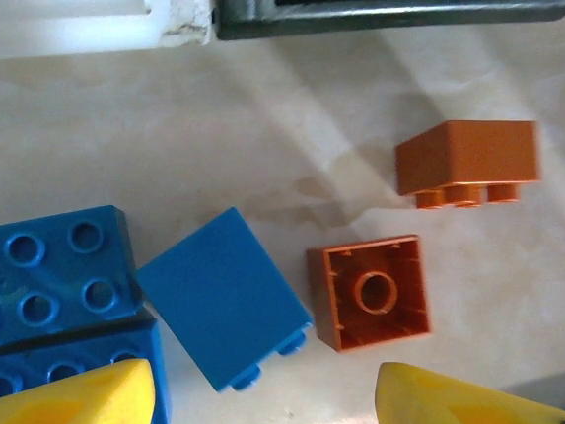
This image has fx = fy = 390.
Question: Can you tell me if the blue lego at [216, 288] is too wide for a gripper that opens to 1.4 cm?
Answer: Yes.

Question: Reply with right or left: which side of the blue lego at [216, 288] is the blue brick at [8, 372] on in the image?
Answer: Left.

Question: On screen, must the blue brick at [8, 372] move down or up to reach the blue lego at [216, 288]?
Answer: Up.

